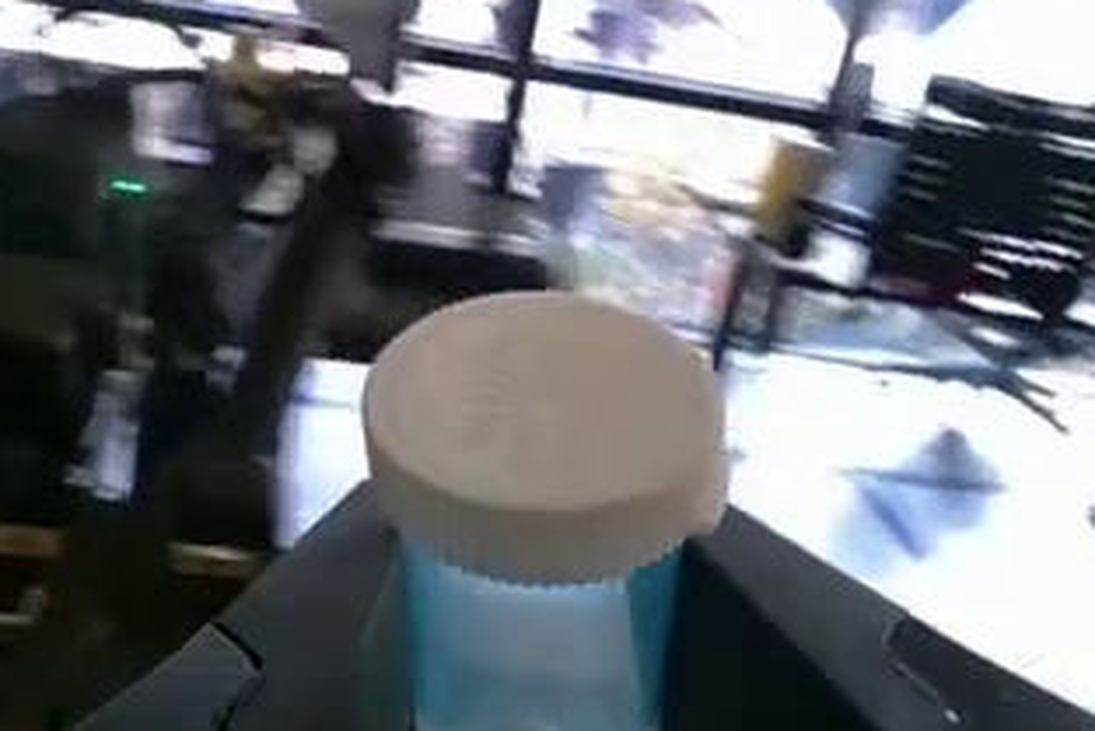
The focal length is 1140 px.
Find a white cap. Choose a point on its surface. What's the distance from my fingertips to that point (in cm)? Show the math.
Where the fingertips would meet: pixel (537, 524), depth ≈ 10.9 cm
White cap: pixel (540, 414), depth ≈ 8.7 cm
Ahead = object depth - fingertip depth = 8.7 - 10.9 = -2.2 cm
Right of the fingertips ≈ -0.2 cm
Down from the fingertips ≈ -1.2 cm
Total distance = √(ahead² + right² + down²) = √((-2.2)² + (-0.2)² + (-1.2)²) = 2.5 cm
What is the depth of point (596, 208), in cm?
368.9
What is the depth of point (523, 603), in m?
0.09
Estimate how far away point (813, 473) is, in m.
3.24
